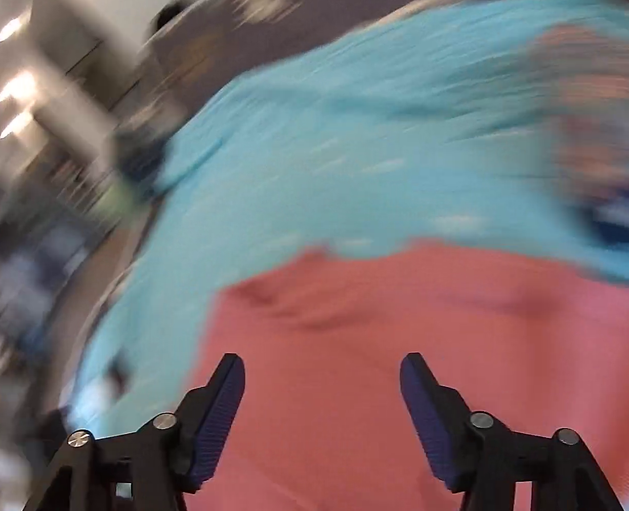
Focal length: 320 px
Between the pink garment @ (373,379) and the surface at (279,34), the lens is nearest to the pink garment @ (373,379).
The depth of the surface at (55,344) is 2.961 m.
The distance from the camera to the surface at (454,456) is 0.062 m.
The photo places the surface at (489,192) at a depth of 0.249 m.
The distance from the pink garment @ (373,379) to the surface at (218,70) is 1.184 m.
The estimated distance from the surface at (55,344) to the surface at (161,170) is 3.631 m.
